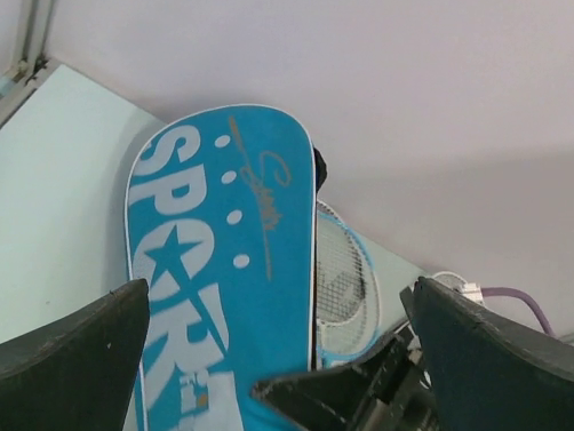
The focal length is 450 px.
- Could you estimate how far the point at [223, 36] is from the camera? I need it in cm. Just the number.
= 59.8
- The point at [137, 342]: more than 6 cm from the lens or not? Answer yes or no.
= Yes.
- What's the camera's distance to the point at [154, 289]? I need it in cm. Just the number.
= 44.4
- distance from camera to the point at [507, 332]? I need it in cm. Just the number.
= 9.6
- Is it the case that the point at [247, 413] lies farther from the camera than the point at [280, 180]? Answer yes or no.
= No.
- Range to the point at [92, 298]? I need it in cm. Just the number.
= 48.7
